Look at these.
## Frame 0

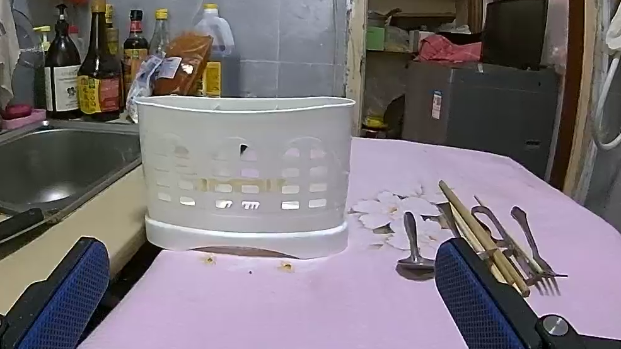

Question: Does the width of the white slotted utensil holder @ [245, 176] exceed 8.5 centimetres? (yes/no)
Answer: yes

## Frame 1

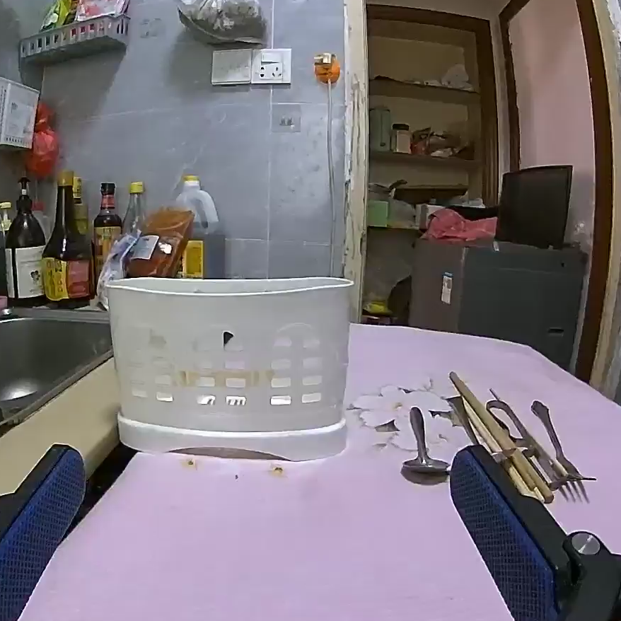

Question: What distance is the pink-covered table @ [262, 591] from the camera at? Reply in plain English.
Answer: 18.9 centimetres.

